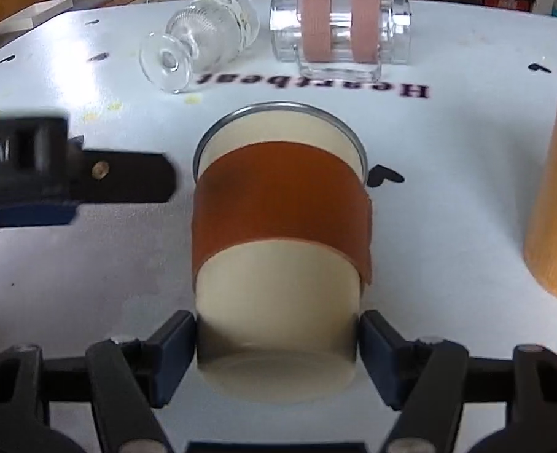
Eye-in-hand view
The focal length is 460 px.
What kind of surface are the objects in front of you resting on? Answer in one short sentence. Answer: They are on a flat white surface with some dark marks and lettering.
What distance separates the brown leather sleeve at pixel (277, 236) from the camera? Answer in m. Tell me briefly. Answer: Close to 0.121 m.
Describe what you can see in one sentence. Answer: A cream cup-like container with a brown band sits between my black gripper fingers, with clear glass items behind it and part of an orange-tan object at the right edge.
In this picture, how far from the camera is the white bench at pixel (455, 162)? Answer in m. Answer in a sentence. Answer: It's 0.281 m away.
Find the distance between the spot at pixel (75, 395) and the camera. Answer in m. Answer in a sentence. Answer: I'd estimate 0.086 m.
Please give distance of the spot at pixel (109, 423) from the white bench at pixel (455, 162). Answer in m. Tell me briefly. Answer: Somewhere around 0.269 m.
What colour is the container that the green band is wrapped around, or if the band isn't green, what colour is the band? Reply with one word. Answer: Brown
